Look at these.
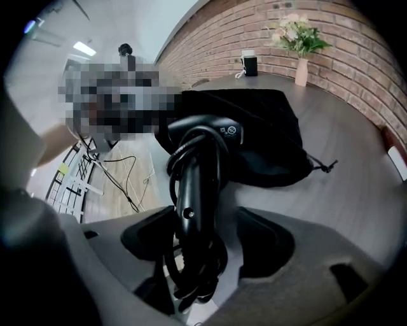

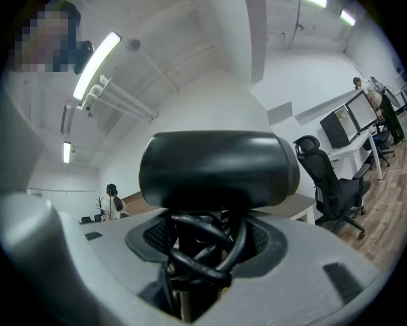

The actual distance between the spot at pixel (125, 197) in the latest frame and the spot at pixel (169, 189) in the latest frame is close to 2.90 m.
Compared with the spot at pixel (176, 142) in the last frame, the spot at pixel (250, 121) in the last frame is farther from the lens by 1.13 m.
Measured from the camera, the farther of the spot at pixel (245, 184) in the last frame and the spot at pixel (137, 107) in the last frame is the spot at pixel (137, 107) in the last frame.
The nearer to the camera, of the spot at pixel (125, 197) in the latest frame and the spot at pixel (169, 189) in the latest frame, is the spot at pixel (169, 189) in the latest frame.
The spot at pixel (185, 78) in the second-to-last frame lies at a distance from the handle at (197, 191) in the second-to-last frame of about 2.05 m.
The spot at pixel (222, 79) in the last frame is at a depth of 1.46 m.
